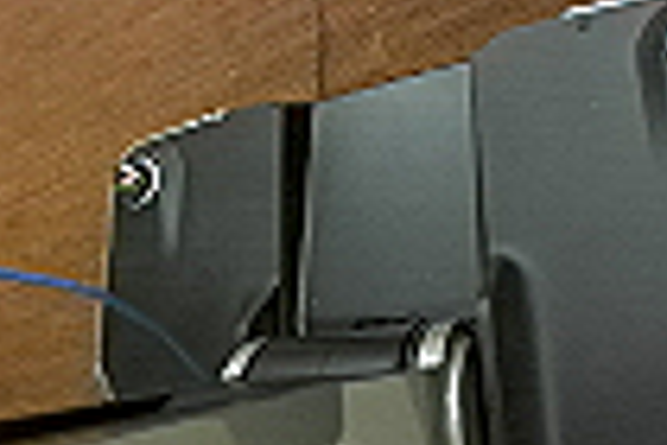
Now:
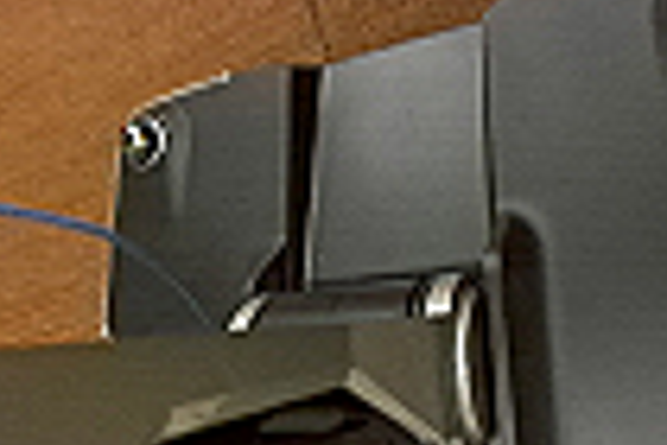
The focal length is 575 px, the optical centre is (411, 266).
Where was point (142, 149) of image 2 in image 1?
[136, 187]
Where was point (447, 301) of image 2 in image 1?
[441, 350]
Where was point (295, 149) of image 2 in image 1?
[287, 189]
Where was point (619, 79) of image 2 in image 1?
[605, 124]
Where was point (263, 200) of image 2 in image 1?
[256, 240]
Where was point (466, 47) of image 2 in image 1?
[455, 87]
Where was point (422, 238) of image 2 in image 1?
[414, 279]
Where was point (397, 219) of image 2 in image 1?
[388, 259]
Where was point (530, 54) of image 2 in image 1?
[517, 97]
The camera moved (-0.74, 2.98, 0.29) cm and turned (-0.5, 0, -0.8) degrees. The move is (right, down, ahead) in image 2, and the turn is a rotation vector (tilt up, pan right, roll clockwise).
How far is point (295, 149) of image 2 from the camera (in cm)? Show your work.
Same point in image 1: (287, 189)
Lens distortion: small
With the camera's turn undone = (287, 189) rotated by (0.5, 0, 0.8) degrees = (288, 182)
Shift in y = 182 - 149 = 33 px
Pixels from centre = 182 - 266 = -84 px
Depth = (focal length · move down - pixels from centre · move ahead) / shift = (575 · 2.98 - (-84) · 0.29) / 33 = (1713.5 - (-24.36)) / 33 = 1737.86 / 33 = 52.7 cm
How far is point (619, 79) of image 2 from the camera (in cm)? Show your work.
Same point in image 1: (605, 124)
Lens distortion: small
With the camera's turn undone = (605, 124) rotated by (0.5, 0, 0.8) degrees = (607, 121)
Shift in y = 121 - 79 = 42 px
Pixels from centre = 121 - 266 = -145 px
Depth = (focal length · move down - pixels from centre · move ahead) / shift = (575 · 2.98 - (-145) · 0.29) / 42 = (1713.5 - (-42.05)) / 42 = 1755.55 / 42 = 41.8 cm
